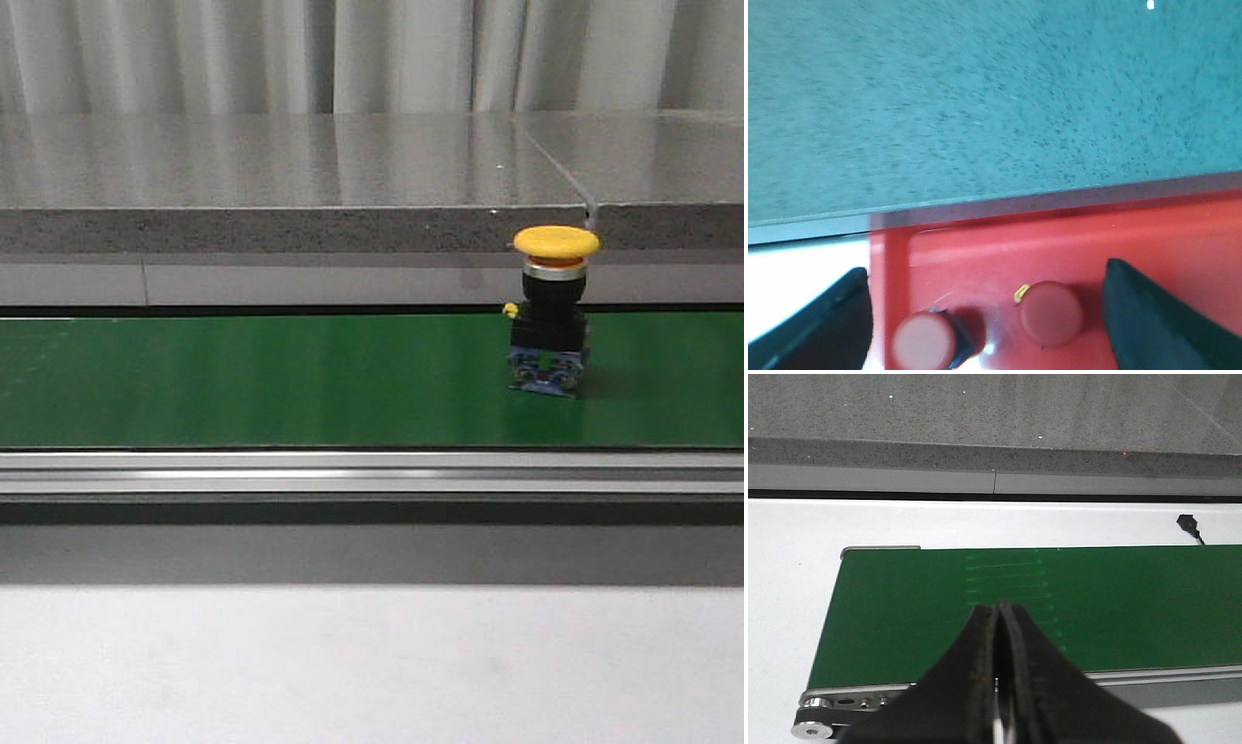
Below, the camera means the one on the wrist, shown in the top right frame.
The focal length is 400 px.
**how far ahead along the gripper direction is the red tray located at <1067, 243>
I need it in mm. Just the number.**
179

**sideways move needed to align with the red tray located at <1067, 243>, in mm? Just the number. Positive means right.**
+64

